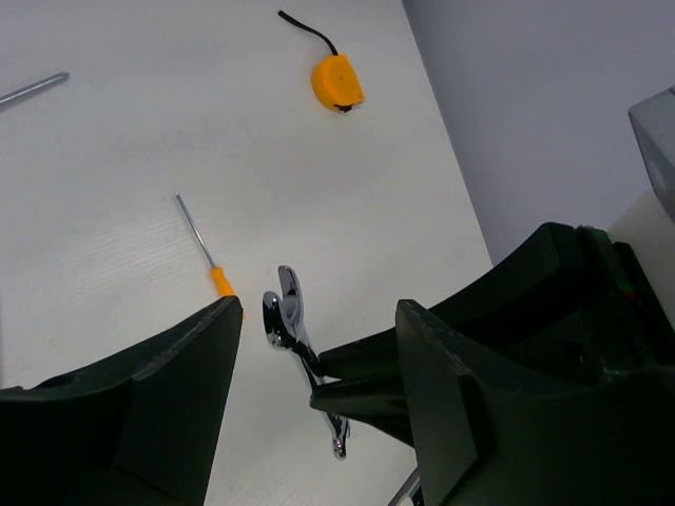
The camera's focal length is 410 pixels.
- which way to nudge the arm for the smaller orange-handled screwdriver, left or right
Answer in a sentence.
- I'd say left.
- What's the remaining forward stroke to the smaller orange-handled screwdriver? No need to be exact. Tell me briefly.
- Something like 118 mm.
